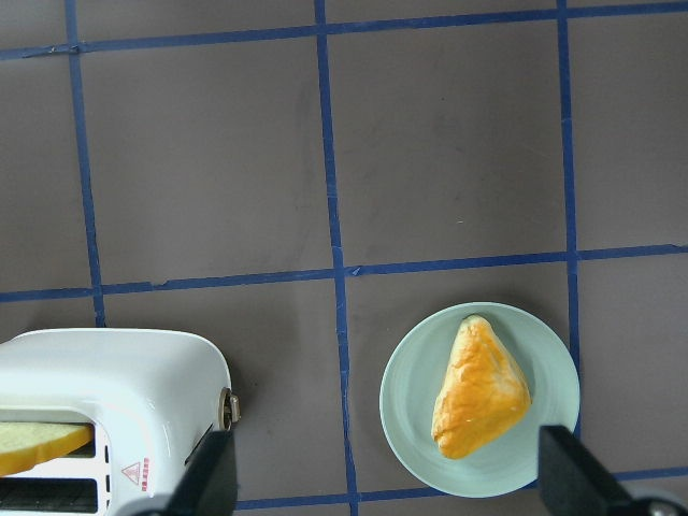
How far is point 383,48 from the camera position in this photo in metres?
0.488

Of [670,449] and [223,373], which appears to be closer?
[223,373]

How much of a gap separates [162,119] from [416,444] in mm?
417

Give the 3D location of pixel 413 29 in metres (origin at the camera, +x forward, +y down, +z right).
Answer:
(0.487, -0.221, 0.062)

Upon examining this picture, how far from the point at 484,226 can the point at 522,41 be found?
18.5 centimetres

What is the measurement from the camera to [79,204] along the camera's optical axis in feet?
1.631

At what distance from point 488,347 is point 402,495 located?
0.188 meters

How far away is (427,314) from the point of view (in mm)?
512

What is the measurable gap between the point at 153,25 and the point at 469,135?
1.079 ft

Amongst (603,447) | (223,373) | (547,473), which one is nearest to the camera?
(547,473)

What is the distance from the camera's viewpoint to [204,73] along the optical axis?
48.8cm

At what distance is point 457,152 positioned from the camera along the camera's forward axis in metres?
0.498

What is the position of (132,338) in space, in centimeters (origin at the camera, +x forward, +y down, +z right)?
(47.1, 7.9, -20.6)

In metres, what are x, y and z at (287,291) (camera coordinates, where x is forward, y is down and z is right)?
(0.508, 0.038, -0.064)

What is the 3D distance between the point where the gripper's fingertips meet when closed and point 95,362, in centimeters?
31.4

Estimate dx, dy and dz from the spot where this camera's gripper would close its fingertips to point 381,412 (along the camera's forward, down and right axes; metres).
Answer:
(0.339, 0.098, 0.020)

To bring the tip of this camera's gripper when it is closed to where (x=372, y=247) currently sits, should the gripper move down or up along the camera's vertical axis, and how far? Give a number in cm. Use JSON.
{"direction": "up", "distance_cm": 6.7}

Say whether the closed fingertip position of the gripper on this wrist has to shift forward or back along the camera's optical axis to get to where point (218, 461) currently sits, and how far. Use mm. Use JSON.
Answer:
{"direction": "back", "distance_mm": 34}

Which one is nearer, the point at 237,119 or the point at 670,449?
the point at 237,119

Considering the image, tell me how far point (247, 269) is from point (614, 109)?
0.402 meters

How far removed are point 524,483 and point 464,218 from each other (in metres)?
0.277

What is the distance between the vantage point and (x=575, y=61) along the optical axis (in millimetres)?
492

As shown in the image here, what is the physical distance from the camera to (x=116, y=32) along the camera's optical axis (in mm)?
483

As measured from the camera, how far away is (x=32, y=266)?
502 mm

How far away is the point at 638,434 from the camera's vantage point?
1.720ft

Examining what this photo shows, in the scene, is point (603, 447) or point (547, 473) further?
point (603, 447)

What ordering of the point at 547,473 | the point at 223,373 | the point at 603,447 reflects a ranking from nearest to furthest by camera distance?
the point at 547,473, the point at 223,373, the point at 603,447
